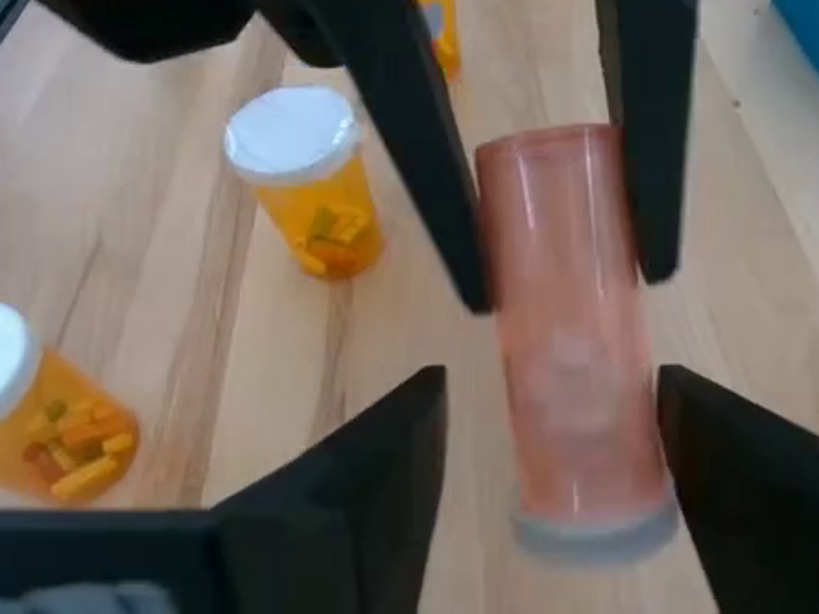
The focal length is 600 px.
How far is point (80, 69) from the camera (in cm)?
34.9
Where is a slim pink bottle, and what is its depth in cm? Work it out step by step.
Location: (594, 515)
Edges: (553, 130), (600, 557)
Size in the image = √((600 − 553)² + (557 − 130)²) = 430 px
Physical size ≈ 6.2 cm
Distance from the camera = focal length × physical size / size in the image = 600 × 6.2 / 430 = 8.7 cm
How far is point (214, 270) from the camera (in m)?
0.26
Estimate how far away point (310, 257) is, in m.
0.24
